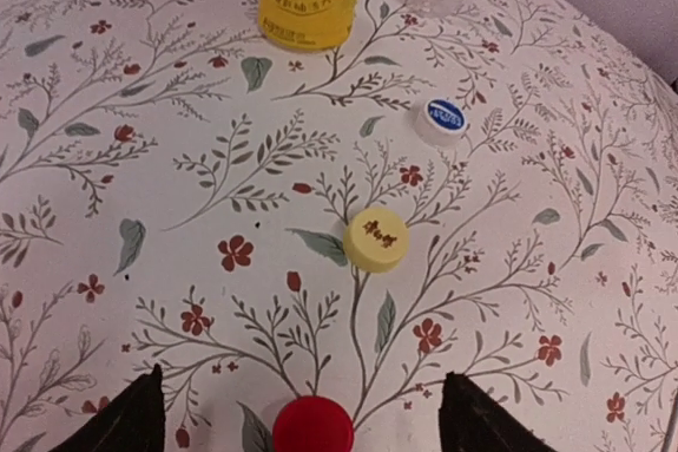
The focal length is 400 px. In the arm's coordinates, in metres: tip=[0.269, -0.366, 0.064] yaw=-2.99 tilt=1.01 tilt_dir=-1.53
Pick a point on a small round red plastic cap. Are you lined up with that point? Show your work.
Small round red plastic cap: at (314, 434)
Where the gripper would land if lowered vertically: (278, 405)
Gap right in the image ≈ 0.013 m
Gap up in the image ≈ -0.012 m
Image right, in the arm's axes = (cos(yaw), sin(yaw)) = (cos(-2.99), sin(-2.99)) = (-0.989, -0.151)
Image up, in the arm's axes = (-sin(yaw), cos(yaw)) = (0.151, -0.989)
Move = gap right × image right + gap up × image up = 0.013 × (-0.989, -0.151) + (-0.012) × (0.151, -0.989) = (-0.015, 0.010) m
New position = tip + move = (0.269, -0.366) + (-0.015, 0.010) = (0.254, -0.356) m
Length of the move = √((-0.015)² + 0.010²) = 0.018 m
Lined up (within 0.02 m)? 0.018 < 0.02, so yes
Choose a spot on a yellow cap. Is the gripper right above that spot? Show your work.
Yellow cap: at (377, 237)
Where the gripper would land if lowered vertically: (278, 405)
Gap right in the image ≈ 0.043 m
Gap up in the image ≈ 0.073 m
Image right, in the arm's axes = (cos(yaw), sin(yaw)) = (cos(-2.99), sin(-2.99)) = (-0.989, -0.151)
Image up, in the arm's axes = (-sin(yaw), cos(yaw)) = (0.151, -0.989)
Move = gap right × image right + gap up × image up = 0.043 × (-0.989, -0.151) + 0.073 × (0.151, -0.989) = (-0.032, -0.079) m
New position = tip + move = (0.269, -0.366) + (-0.032, -0.079) = (0.237, -0.445) m
Length of the move = √((-0.032)² + (-0.079)²) = 0.085 m
Lined up (within 0.02 m)? 0.085 ≥ 0.02, so no
